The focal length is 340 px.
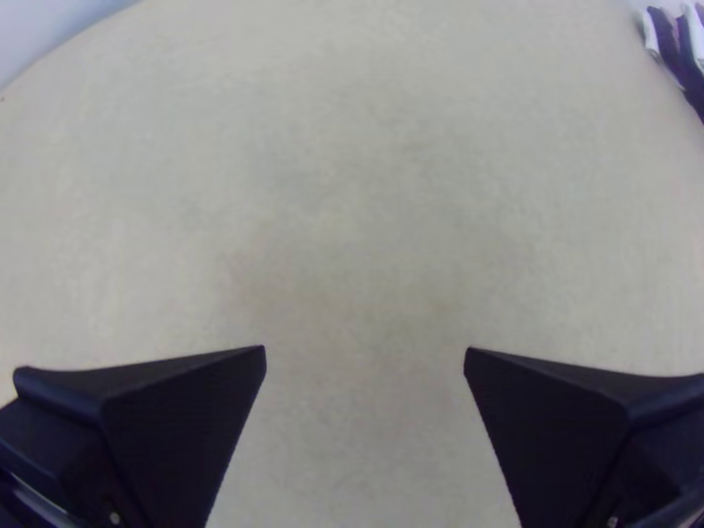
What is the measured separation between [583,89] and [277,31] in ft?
1.00

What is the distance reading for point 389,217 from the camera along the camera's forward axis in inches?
7.91

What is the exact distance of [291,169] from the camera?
202 millimetres

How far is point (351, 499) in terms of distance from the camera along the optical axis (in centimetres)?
16.1

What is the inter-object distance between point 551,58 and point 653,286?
0.25 metres

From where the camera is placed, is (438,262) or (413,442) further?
(438,262)

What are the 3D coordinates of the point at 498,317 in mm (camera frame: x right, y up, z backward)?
(90, -33, -193)

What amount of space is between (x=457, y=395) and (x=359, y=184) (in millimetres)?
140

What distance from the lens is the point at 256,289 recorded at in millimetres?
184

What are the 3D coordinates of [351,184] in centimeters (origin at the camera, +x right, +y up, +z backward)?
(0.0, 4.9, -20.4)

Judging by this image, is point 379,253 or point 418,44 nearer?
point 379,253

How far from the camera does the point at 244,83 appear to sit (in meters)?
0.22

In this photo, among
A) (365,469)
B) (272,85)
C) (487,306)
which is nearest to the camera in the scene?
(365,469)

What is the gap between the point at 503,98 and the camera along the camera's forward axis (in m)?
0.24

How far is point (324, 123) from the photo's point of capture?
8.35 inches

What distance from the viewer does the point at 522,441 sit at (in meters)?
0.07

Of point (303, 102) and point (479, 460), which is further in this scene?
point (303, 102)

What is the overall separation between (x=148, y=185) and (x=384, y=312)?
174 millimetres

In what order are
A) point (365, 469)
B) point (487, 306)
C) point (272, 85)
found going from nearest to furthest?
point (365, 469), point (487, 306), point (272, 85)

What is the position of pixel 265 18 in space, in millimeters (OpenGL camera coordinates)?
(-79, 219, -235)

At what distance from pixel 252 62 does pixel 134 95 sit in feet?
0.34

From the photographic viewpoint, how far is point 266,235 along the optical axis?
192 millimetres

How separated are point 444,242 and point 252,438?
16.1cm
